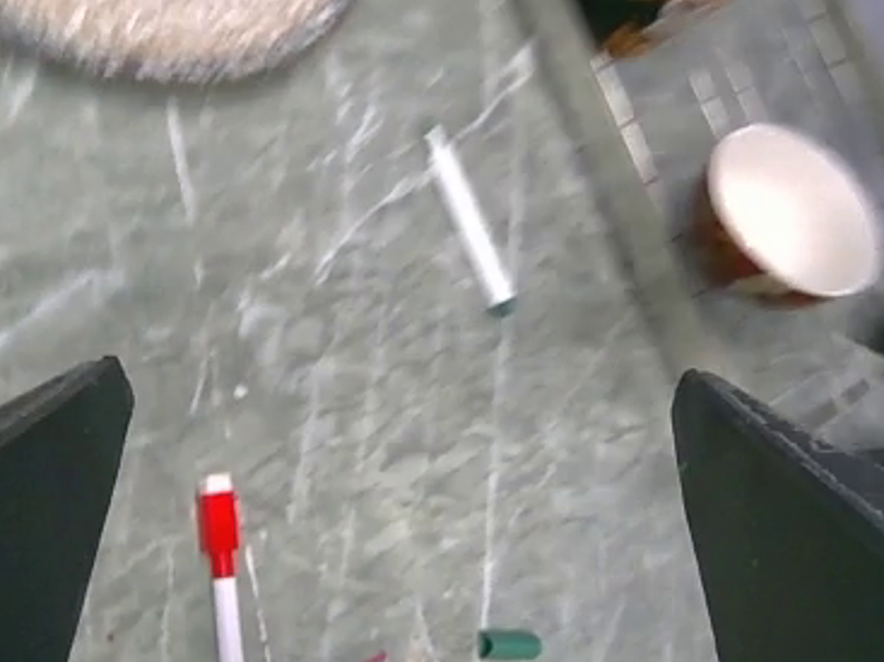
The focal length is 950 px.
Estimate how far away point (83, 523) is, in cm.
13.1
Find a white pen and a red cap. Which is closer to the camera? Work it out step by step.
White pen: at (454, 184), depth ≈ 50.6 cm
Red cap: at (217, 504), depth ≈ 37.8 cm
Comparison: 37.8 < 50.6
Answer: red cap
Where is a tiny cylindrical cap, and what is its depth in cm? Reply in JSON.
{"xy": [497, 643], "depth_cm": 43.9}
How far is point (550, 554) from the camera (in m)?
0.480
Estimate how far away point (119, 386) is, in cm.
14.4
